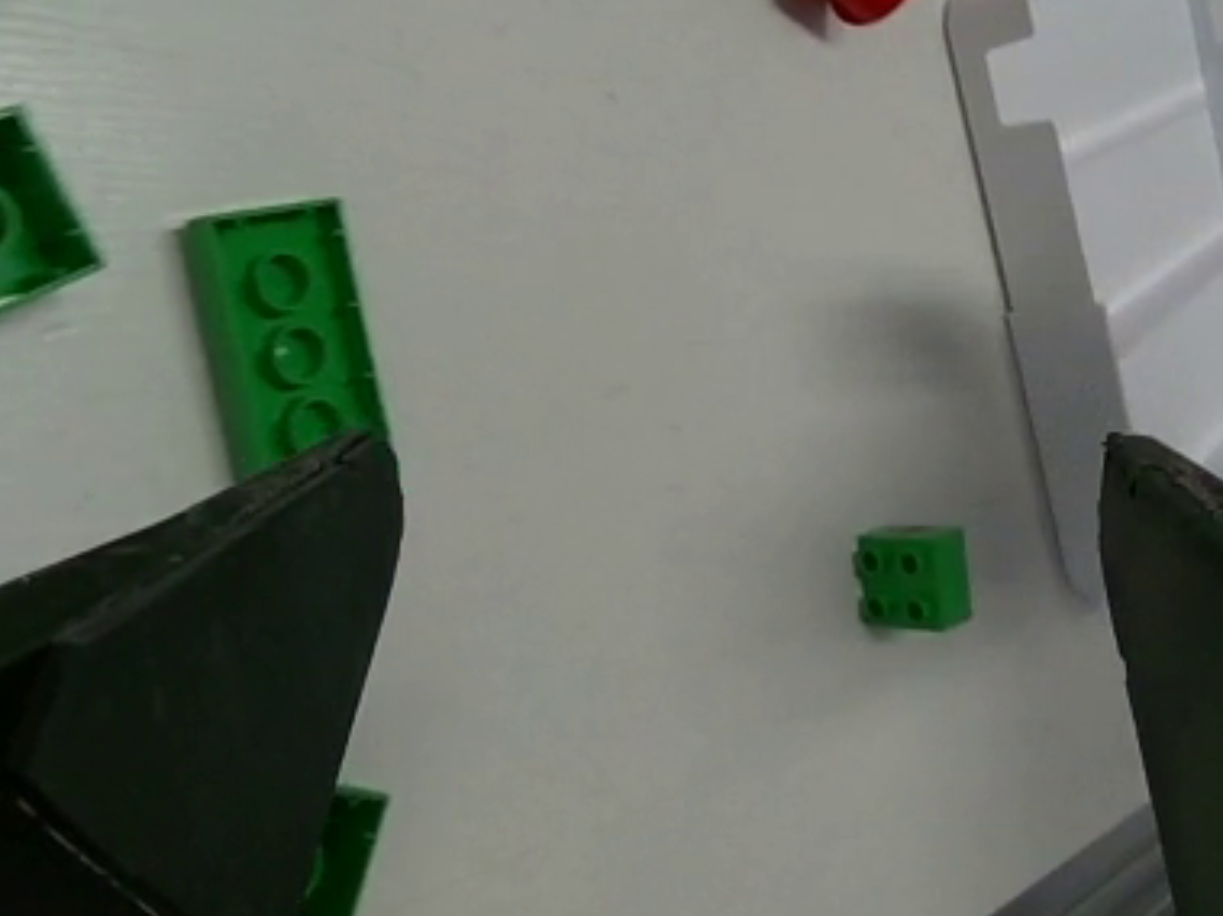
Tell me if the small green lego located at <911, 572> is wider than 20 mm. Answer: yes
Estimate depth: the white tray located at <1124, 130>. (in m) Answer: about 0.623 m
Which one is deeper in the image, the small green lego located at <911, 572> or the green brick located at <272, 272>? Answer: the small green lego
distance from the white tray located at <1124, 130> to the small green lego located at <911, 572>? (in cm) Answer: about 29.7 cm
